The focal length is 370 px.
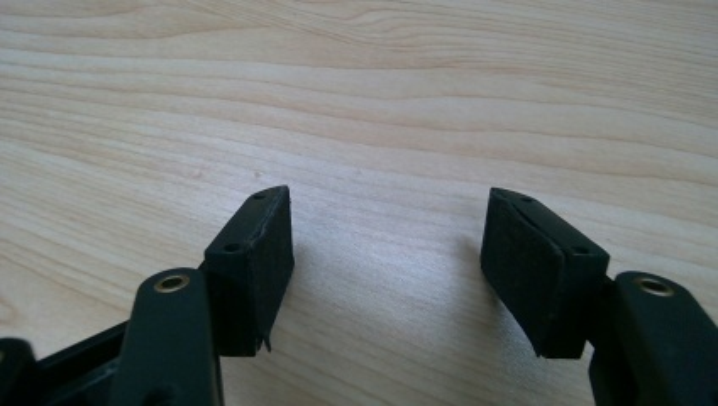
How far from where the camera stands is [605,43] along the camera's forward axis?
0.513 ft

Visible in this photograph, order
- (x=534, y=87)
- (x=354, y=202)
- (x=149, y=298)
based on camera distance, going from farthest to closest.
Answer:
1. (x=534, y=87)
2. (x=354, y=202)
3. (x=149, y=298)

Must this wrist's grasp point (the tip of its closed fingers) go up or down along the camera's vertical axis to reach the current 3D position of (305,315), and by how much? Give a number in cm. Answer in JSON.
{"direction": "down", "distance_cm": 2.4}

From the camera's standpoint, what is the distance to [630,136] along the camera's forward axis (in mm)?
132

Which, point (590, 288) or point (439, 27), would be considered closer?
point (590, 288)

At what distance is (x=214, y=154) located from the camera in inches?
4.96

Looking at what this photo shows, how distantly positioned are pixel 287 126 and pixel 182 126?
0.038 metres

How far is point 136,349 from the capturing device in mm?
51

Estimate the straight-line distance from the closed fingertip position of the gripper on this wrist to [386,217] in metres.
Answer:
0.003

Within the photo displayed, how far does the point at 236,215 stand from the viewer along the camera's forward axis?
0.077 m

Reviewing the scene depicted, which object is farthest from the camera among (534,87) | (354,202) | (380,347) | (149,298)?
(534,87)

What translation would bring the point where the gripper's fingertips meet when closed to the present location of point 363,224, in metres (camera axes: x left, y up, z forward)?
(0.007, 0.000, 0.001)

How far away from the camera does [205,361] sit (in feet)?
0.163

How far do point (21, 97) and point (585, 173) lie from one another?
20.7 centimetres

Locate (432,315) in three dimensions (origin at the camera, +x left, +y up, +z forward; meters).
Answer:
(-0.020, -0.031, 0.100)

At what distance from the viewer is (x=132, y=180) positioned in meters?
0.121

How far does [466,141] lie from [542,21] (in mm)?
82

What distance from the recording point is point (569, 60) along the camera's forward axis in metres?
0.151

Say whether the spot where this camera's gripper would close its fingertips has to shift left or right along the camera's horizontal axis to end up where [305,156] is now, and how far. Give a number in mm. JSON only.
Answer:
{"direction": "left", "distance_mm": 27}

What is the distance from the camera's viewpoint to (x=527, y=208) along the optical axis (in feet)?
0.267

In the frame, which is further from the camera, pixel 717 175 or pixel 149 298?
pixel 717 175

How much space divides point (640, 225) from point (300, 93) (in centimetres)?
12.3

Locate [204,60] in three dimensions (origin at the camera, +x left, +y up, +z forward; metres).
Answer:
(0.063, 0.058, 0.149)

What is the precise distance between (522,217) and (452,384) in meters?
0.046

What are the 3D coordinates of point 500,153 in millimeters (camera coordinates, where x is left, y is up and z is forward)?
(-49, 17, 127)

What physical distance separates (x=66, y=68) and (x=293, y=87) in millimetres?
92

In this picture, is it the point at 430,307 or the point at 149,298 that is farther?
the point at 430,307
